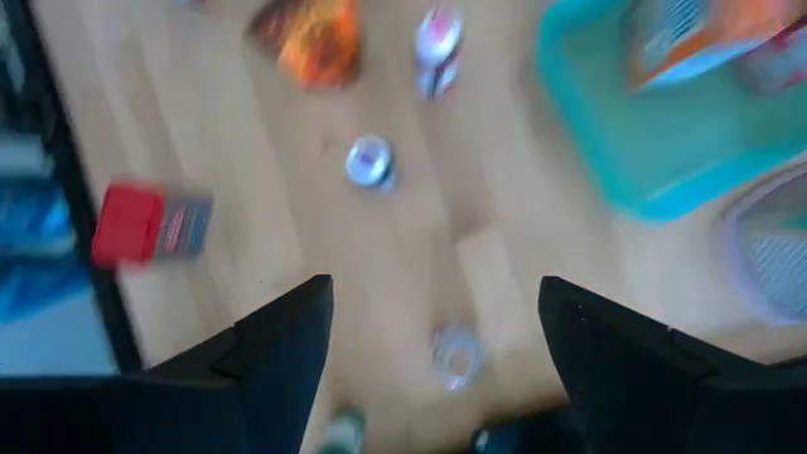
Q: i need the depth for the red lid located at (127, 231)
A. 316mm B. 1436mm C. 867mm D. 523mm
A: A.
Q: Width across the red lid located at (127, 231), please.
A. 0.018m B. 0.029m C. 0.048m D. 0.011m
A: C.
